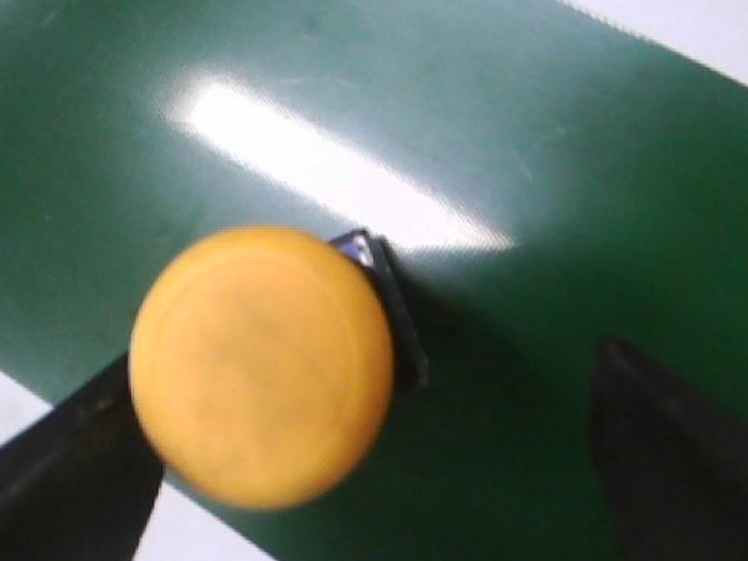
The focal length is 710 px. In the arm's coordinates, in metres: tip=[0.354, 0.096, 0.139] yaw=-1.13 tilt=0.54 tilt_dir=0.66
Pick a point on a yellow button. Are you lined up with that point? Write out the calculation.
Yellow button: at (263, 362)
Where the gripper would land: (390, 400)
Gap right in the image ≈ -0.011 m
Gap up in the image ≈ 0.007 m
Image right, in the arm's axes = (cos(yaw), sin(yaw)) = (cos(-1.13), sin(-1.13)) = (0.427, -0.904)
Image up, in the arm's axes = (-sin(yaw), cos(yaw)) = (0.904, 0.427)
Move = gap right × image right + gap up × image up = -0.011 × (0.427, -0.904) + 0.007 × (0.904, 0.427) = (0.002, 0.013) m
Target = tip + move = (0.354, 0.096) + (0.002, 0.013) = (0.356, 0.109) m
Length of the move = √(0.002² + 0.013²) = 0.013 m
Lined up (within 0.02 m)? 0.013 < 0.02, so yes
